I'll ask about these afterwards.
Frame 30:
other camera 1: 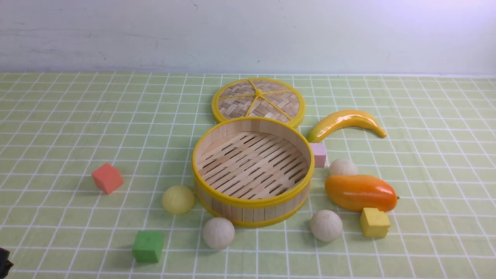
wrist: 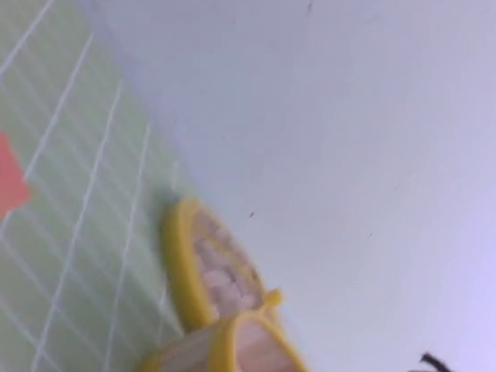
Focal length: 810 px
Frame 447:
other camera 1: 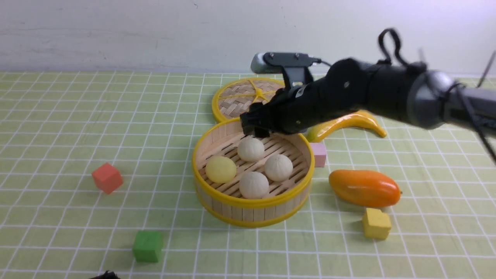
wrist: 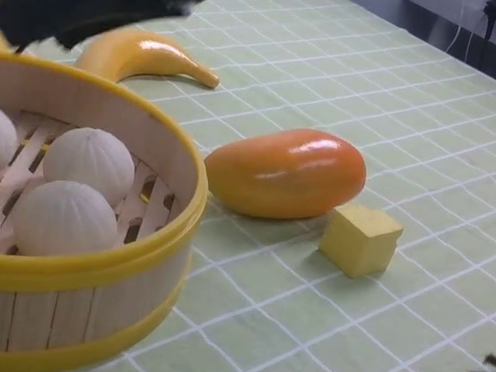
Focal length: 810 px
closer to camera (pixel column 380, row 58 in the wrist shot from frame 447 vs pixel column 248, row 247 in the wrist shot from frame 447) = pixel column 248, row 247 in the wrist shot from frame 447
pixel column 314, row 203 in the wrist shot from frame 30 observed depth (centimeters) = 83.6
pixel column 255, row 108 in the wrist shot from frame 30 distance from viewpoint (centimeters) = 79.1
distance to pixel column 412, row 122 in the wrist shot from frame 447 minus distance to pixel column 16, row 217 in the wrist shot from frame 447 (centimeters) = 37.8
